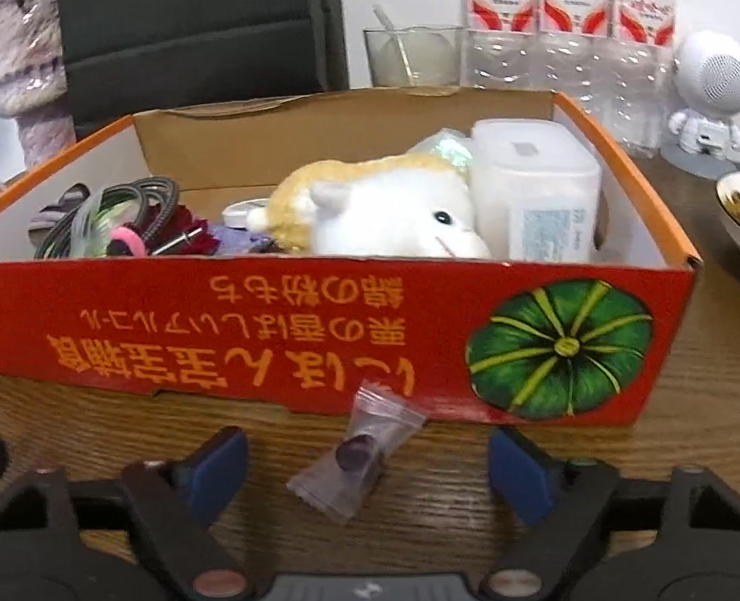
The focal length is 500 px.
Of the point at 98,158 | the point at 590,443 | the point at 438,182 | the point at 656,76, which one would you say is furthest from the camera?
the point at 656,76

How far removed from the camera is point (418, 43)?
420 mm

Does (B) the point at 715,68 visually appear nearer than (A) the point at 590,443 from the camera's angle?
No

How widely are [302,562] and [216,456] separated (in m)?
0.052

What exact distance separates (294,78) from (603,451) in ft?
1.101

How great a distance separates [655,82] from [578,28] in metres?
0.086

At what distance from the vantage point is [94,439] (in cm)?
17.9

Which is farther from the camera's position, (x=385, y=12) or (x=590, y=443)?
(x=385, y=12)

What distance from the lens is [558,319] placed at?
139 millimetres

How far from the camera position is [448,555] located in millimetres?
135

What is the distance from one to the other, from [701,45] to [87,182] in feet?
1.659

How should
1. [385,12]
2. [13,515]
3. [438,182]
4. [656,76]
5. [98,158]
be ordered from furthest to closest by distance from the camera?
[385,12] → [656,76] → [98,158] → [438,182] → [13,515]

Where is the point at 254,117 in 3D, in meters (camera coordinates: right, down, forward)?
(-0.084, -0.135, 0.345)

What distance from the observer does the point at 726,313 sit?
0.215 meters

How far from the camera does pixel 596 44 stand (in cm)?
35.4

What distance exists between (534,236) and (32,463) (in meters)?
0.216

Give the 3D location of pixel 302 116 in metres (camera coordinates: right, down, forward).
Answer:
(-0.048, -0.131, 0.340)

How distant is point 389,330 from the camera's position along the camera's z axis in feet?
0.496

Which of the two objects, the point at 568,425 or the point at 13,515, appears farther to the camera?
the point at 568,425

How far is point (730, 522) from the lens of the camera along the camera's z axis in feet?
0.214

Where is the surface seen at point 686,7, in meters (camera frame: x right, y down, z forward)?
(0.303, -0.284, 0.351)

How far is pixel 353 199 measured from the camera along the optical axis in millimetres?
169

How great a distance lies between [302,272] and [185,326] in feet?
0.169
